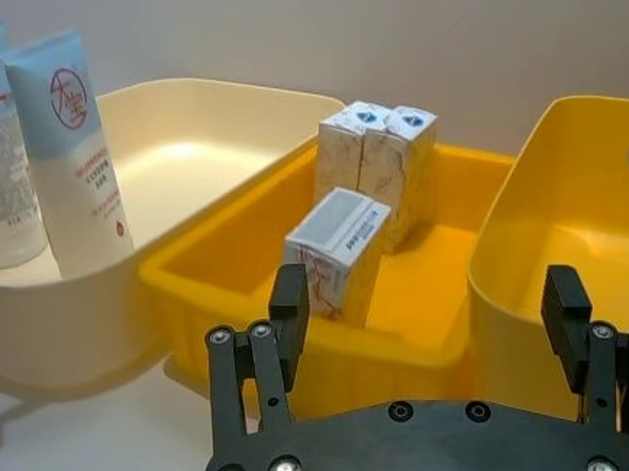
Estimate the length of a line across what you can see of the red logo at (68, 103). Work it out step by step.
Real size ≈ 3.7 cm
Endpoints: (66, 68), (70, 127)
Apparent size = sqrt((70 - 66)^2 + (127 - 68)^2) = 59 px
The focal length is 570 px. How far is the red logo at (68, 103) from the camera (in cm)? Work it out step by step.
Distance = focal length * real size / apparent size = 570 * 3.7 / 59 = 35.7 cm
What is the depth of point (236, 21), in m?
0.58
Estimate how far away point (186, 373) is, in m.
0.33
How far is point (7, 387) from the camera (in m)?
0.32
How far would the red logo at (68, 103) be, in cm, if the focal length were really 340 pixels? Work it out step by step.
Distance = focal length * real size / apparent size = 340 * 3.7 / 59 = 21.3 cm
